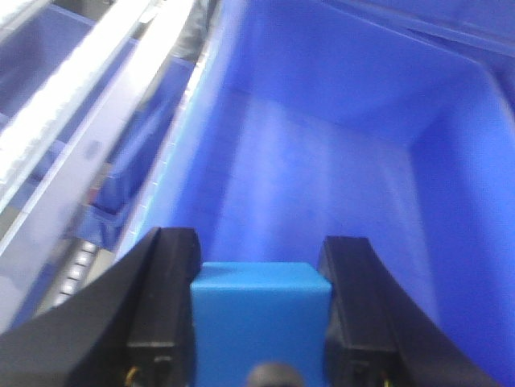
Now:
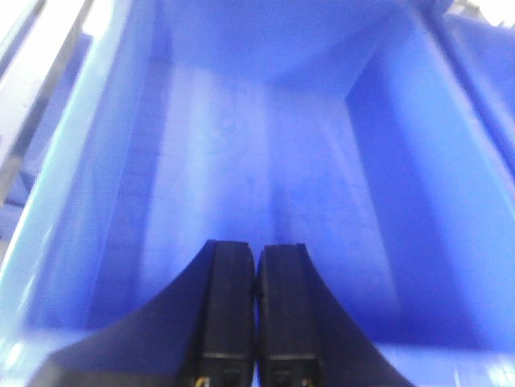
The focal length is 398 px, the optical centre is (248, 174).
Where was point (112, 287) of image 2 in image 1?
hidden
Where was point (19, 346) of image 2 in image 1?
hidden
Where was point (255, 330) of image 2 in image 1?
on the gripper
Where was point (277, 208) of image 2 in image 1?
hidden
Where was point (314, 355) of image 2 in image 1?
on the gripper
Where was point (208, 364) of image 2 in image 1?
on the gripper
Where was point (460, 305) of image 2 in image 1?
out of view
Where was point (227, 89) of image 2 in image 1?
[296, 124]
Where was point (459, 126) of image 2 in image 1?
out of view
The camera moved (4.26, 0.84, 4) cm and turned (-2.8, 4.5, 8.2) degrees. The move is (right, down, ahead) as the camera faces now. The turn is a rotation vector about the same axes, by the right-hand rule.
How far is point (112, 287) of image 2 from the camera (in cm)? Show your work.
Match in image 1: hidden, so can't triangulate
Depth by eye ≈ 34.9 cm
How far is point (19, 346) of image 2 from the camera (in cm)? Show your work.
Match in image 1: hidden, so can't triangulate
Depth by eye ≈ 16.8 cm
